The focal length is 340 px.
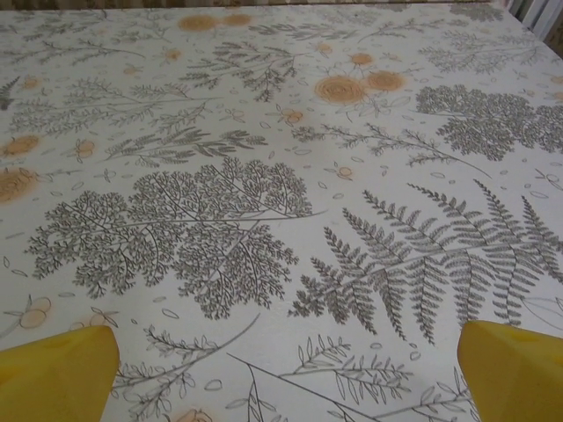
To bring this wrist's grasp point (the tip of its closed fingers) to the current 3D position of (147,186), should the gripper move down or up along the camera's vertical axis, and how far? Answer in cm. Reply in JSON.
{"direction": "up", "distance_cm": 5.0}

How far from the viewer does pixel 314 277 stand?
173 millimetres

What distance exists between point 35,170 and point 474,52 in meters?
0.376

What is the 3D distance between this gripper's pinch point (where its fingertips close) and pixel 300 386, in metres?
0.061

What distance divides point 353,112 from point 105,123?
0.183m

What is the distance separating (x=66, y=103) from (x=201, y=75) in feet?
0.350

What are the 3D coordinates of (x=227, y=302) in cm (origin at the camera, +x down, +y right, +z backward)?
(4.4, -2.7, -16.4)

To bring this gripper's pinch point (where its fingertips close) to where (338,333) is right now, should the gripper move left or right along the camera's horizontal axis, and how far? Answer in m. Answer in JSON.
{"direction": "right", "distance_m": 0.023}

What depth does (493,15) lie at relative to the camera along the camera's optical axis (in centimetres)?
37.2

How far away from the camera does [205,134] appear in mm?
242

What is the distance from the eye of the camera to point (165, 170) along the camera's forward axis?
0.219 metres

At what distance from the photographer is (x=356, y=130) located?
24.6 centimetres

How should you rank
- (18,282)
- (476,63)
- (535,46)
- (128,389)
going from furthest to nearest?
1. (535,46)
2. (476,63)
3. (18,282)
4. (128,389)

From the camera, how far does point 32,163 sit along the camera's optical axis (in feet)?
0.728

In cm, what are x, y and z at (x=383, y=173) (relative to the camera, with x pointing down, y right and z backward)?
(-2.4, 6.3, -21.9)

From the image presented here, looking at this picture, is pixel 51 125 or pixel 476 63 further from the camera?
pixel 476 63

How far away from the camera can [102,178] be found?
21.5 cm

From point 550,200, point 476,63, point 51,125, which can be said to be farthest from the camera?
point 476,63

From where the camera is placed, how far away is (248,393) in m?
0.140

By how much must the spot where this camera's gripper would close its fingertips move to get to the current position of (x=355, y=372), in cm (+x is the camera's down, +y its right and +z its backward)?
(3.3, 2.9, -5.2)

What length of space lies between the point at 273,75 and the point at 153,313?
21.5cm

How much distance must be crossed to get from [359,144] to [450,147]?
63 millimetres

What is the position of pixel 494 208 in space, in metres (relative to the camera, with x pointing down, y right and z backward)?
(-0.001, 0.125, -0.201)

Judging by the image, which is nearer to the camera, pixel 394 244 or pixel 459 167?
pixel 394 244

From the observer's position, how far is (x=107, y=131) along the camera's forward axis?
0.243 m

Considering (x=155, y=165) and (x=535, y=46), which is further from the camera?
(x=535, y=46)

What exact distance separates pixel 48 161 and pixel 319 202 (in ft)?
0.587
